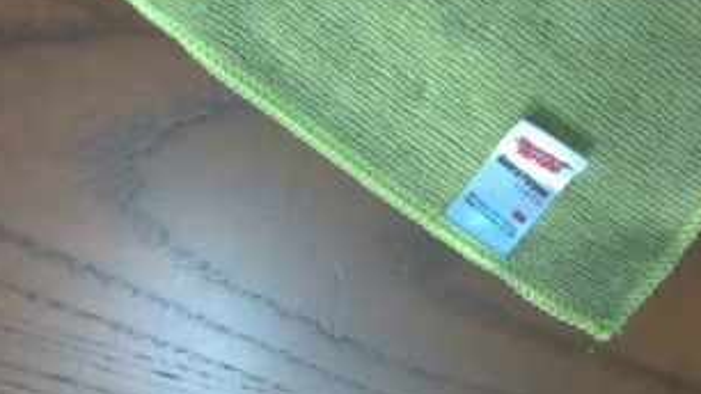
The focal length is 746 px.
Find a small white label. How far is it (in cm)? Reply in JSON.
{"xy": [516, 186], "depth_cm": 20.5}
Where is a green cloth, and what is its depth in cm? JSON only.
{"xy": [473, 33], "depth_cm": 19.9}
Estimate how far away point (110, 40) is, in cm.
21.1
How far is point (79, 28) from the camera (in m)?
0.21
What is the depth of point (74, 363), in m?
0.24
